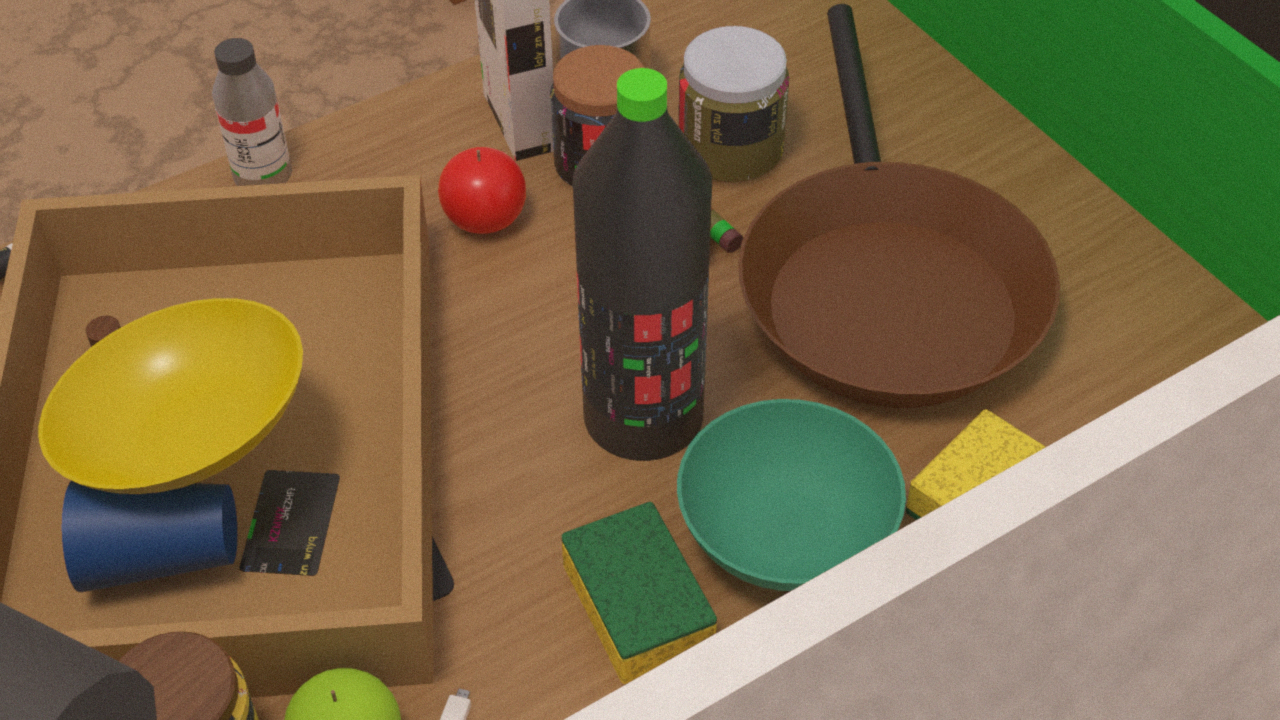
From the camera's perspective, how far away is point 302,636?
3.456ft

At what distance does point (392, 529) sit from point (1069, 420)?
49.3 centimetres

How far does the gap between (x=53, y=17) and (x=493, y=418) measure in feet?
5.812

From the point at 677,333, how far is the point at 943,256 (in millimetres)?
314

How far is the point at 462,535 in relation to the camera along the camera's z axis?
3.887ft

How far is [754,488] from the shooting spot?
1.203 meters

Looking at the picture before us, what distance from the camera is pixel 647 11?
143.8 centimetres

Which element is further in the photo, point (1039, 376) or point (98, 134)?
point (98, 134)

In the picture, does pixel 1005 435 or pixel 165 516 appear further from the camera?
pixel 1005 435

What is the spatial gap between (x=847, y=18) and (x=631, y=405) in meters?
0.448

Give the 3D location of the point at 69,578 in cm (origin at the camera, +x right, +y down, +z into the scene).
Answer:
(-36.9, 14.1, 110.9)

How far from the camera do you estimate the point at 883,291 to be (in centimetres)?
132.7

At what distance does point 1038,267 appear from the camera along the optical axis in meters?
1.302

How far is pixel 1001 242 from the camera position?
4.387ft

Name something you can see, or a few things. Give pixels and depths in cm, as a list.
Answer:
- sponge (637, 590): 111.1 cm

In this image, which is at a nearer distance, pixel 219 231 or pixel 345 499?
pixel 345 499

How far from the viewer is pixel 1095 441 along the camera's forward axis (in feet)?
1.946

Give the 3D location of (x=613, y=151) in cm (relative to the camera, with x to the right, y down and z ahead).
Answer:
(-1.6, -12.6, 103.9)
